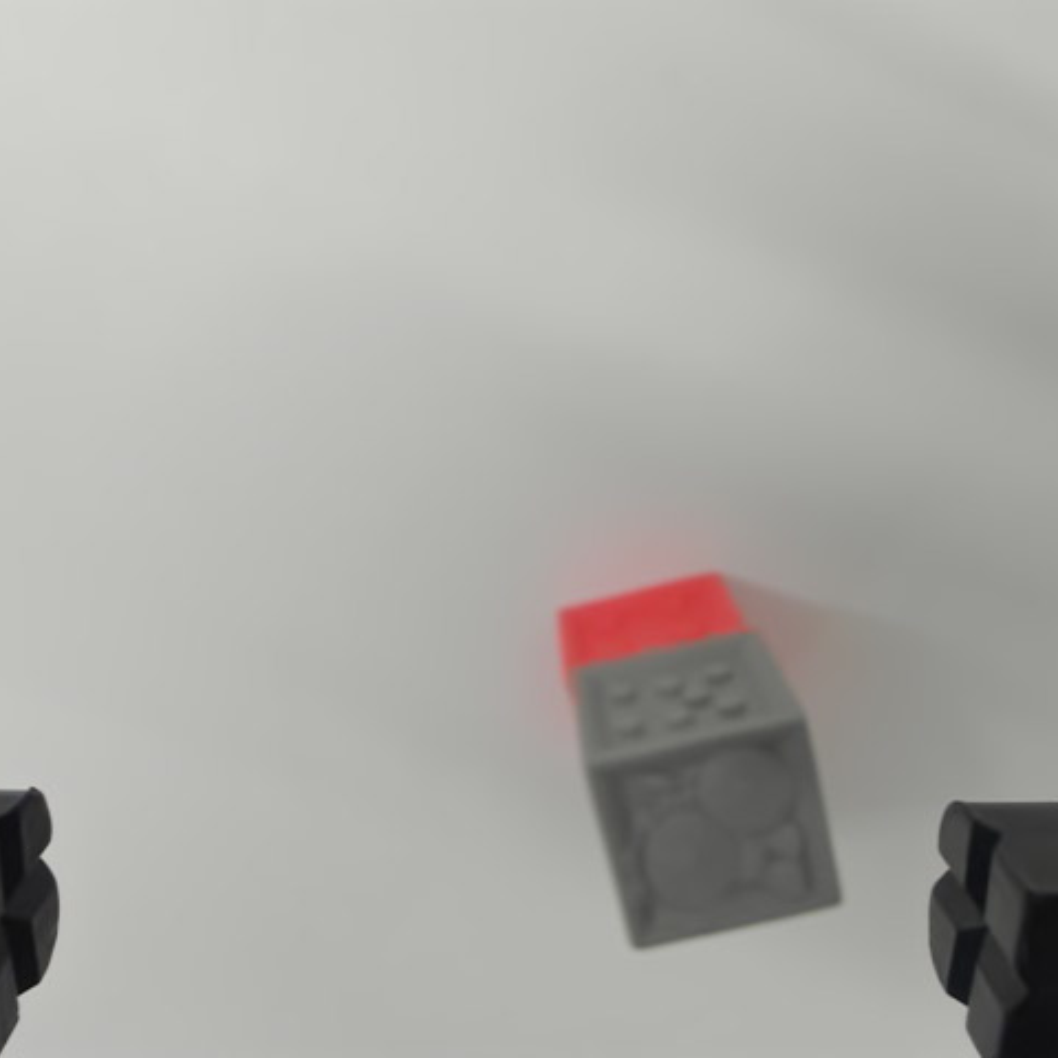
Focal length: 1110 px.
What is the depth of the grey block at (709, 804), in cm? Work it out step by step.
Real span ≈ 7.2 cm
Opposite edges: (675, 650), (737, 927)
Apparent span = √((737 - 675)² + (927 - 650)²) = 284 px
Distance from the camera = focal length × real span / apparent span = 1110 × 7.2 / 284 = 28.1 cm
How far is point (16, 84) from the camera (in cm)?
31.5
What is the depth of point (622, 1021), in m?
0.410
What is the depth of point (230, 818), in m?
0.386
